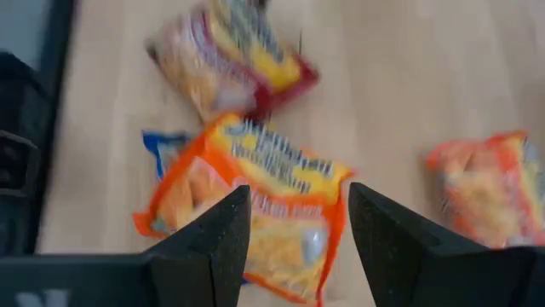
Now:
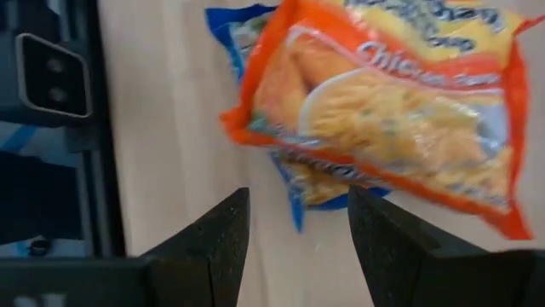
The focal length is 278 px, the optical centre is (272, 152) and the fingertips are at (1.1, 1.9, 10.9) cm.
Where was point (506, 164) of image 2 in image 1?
[315, 272]
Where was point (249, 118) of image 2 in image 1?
[153, 217]
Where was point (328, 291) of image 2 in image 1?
out of view
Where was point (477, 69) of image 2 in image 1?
[310, 204]
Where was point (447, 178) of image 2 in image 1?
[279, 277]
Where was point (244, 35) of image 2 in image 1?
[168, 152]
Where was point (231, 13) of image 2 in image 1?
[161, 137]
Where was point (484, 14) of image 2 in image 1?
[321, 165]
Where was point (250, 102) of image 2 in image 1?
[156, 209]
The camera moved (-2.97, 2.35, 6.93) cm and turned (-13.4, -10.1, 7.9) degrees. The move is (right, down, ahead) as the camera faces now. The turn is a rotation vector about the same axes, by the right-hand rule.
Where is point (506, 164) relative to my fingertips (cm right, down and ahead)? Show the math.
Same point in image 1: (315, 272)
Lens distortion: small
Corrected for the turn = (315, 272) rotated by (13.4, 10.1, -7.9) degrees = (374, 194)
Shift in x = 374 - 506 = -132 px
Pixels from centre = 374 - 272 = 102 px
Depth = (focal length * move right - pixels from centre * move ahead) / shift = (278 * (-2.97) - 102 * 6.93) / (-132) = (-825.66 - 706.86) / (-132) = -1532.52 / (-132) = 11.6 cm
Right of the camera = (x - centre x) * depth / focal length = (506 - 272) * 11.6 / 278 = 9.8 cm
Down from the camera = (y - centre y) * depth / focal length = (164 - 152) * 11.6 / 278 = 0.5 cm
From the fingertips = (right, down, depth) - fingertips = (9.8, 0.5, 11.6) - (1.1, 1.9, 10.9) = (8.7, -1.4, 0.7) cm
Would closing now pinch that exact spot? no
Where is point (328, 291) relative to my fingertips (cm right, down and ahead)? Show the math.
Same point in image 1: out of view, so can't triangulate
Depth by eye ~ 17.7 cm
Right of the camera = (x - centre x) * depth / focal length = (328 - 272) * 17.7 / 278 = 3.6 cm
Down from the camera = (y - centre y) * depth / focal length = (291 - 152) * 17.7 / 278 = 8.8 cm
From the fingertips = (right, down, depth) - fingertips = (3.6, 8.8, 17.7) - (1.1, 1.9, 10.9) = (2.5, 6.9, 6.8) cm
Would closing now pinch that exact spot? no
